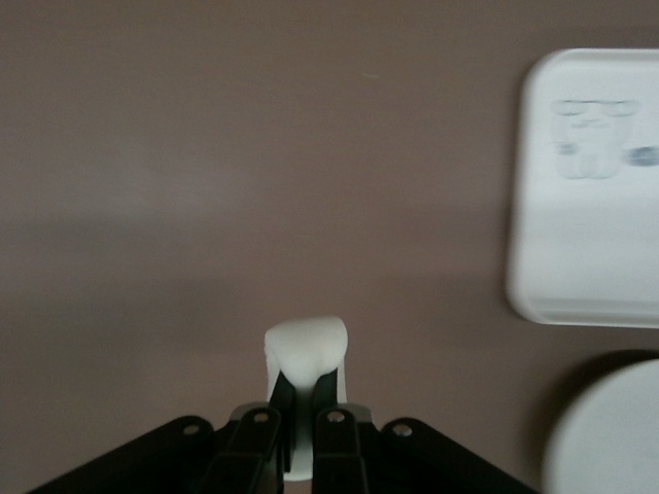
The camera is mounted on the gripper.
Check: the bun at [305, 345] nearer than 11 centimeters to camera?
No.
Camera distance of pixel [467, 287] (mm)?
344
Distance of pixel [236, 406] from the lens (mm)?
364
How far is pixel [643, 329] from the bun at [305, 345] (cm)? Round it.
34
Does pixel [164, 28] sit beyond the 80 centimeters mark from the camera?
No.
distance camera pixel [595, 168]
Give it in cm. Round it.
32
